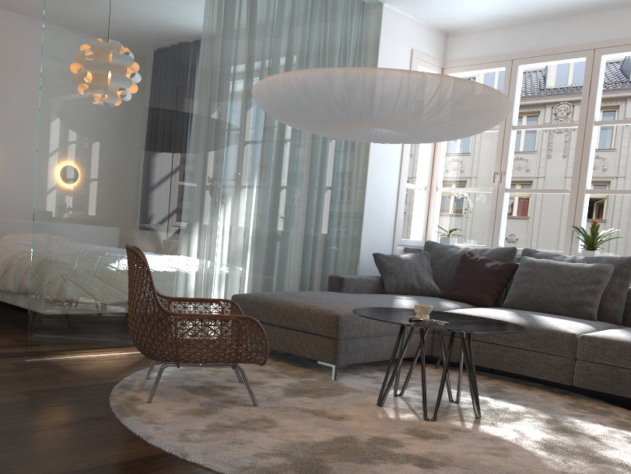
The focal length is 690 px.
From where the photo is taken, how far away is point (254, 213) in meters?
4.97

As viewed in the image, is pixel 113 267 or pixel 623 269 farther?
pixel 623 269

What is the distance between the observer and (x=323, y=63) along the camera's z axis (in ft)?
17.7

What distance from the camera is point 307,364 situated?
4.40 m

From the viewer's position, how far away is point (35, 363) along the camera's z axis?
373 centimetres

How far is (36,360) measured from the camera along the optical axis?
3792 millimetres

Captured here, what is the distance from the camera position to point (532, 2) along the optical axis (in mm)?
5623

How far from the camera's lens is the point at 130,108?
418 cm

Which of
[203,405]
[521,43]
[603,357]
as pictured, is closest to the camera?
[203,405]

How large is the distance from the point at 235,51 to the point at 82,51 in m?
1.14

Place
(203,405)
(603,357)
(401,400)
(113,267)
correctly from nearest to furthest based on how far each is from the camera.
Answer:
(203,405) → (401,400) → (603,357) → (113,267)

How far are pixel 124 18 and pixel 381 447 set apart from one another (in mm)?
2907

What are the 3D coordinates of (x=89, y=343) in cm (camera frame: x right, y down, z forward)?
(-136, 64, 404)

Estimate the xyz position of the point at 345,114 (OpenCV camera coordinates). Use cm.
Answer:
(15, -63, 363)

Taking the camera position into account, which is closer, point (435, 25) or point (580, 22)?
point (580, 22)

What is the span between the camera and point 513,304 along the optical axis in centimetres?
494

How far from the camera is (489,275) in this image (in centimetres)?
517

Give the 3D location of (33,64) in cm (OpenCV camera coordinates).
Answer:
(-287, -175, 705)

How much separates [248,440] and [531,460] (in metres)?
1.14

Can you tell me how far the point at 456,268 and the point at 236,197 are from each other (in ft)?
6.13

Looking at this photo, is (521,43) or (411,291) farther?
(521,43)

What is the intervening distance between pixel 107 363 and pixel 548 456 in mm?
2433

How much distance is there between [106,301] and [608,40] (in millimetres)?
4247
